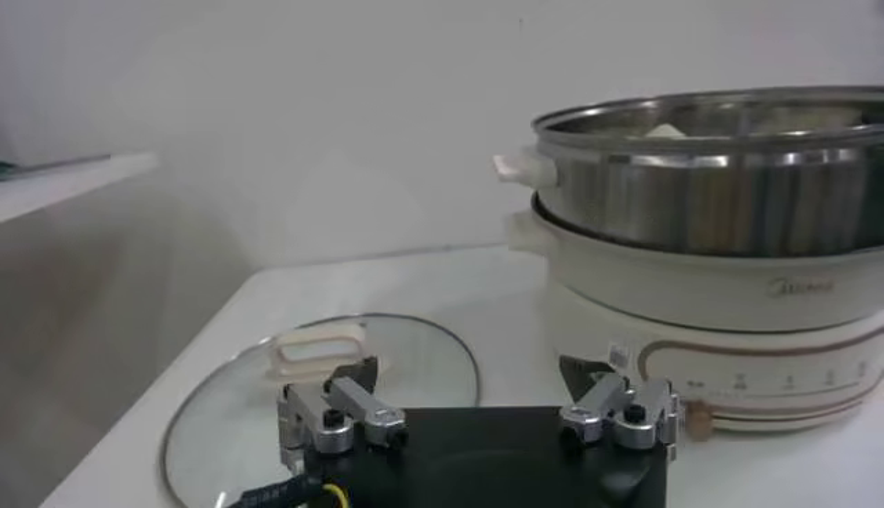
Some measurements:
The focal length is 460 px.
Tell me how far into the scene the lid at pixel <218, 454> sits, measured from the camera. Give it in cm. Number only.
37.0
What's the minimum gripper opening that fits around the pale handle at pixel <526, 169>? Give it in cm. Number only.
5.0
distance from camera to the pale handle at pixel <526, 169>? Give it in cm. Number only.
36.0
